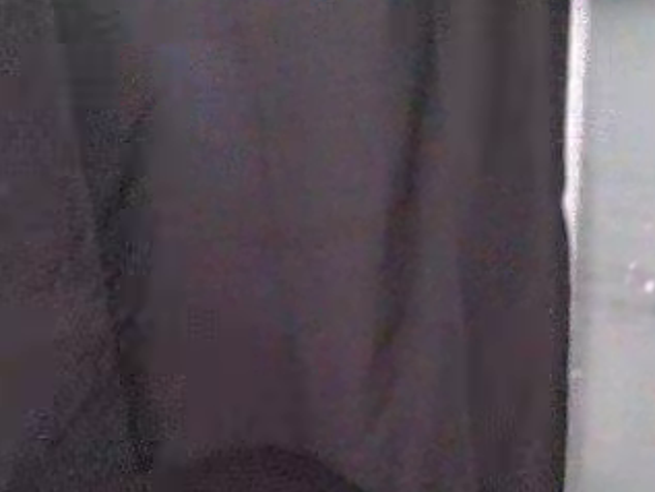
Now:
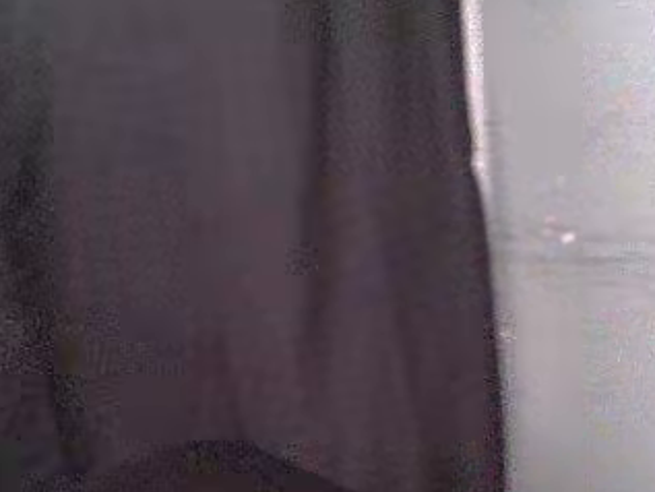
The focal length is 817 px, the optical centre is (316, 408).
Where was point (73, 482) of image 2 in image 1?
[136, 471]
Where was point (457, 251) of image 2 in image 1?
[536, 286]
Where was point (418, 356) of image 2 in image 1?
[484, 386]
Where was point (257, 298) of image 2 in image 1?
[332, 313]
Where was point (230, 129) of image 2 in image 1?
[324, 146]
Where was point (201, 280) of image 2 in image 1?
[279, 290]
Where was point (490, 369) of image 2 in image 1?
[556, 406]
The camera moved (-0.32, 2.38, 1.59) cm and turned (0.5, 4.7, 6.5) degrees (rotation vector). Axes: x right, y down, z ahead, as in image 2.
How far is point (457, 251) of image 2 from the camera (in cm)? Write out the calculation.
Same point in image 1: (536, 286)
Lens distortion: small
With the camera's turn undone = (536, 286) rotated by (-0.5, -4.7, -6.5) degrees = (451, 275)
Disparity in y = 275 − 251 = 24 px
Pixels from centre = 275 − 408 = -133 px
Depth = (focal length × move down − pixels from centre × move ahead) / disparity = (817 × 2.38 − (-133) × 1.59) / 24 = (1944.46 − (-211.47)) / 24 = 2155.93 / 24 = 89.8 cm
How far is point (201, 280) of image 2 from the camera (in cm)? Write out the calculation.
Same point in image 1: (279, 290)
Lens distortion: small
With the camera's turn undone = (279, 290) rotated by (-0.5, -4.7, -6.5) degrees = (199, 305)
Disparity in y = 305 − 280 = 25 px
Pixels from centre = 305 − 408 = -103 px
Depth = (focal length × move down − pixels from centre × move ahead) / disparity = (817 × 2.38 − (-103) × 1.59) / 25 = (1944.46 − (-163.77)) / 25 = 2108.23 / 25 = 84.3 cm
